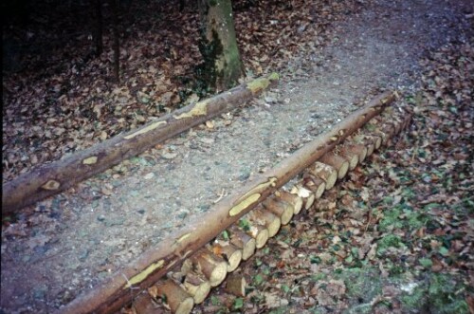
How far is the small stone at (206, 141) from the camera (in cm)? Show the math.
Opposite edges: (200, 139), (214, 141)
True size ~ 22.1 cm
Apparent size = sqrt((214 - 200)**2 + (141 - 139)**2) = 14 px
Focal length ~ 370 px
Distance from the camera = focal length * true size / apparent size = 370 * 22.1 / 14 = 584.1 cm
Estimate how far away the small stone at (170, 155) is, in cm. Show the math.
Opposite edges: (162, 155), (176, 156)
True size ~ 21.3 cm
Apparent size = sqrt((176 - 162)**2 + (156 - 155)**2) = 14 px
Distance from the camera = focal length * true size / apparent size = 370 * 21.3 / 14 = 562.9 cm
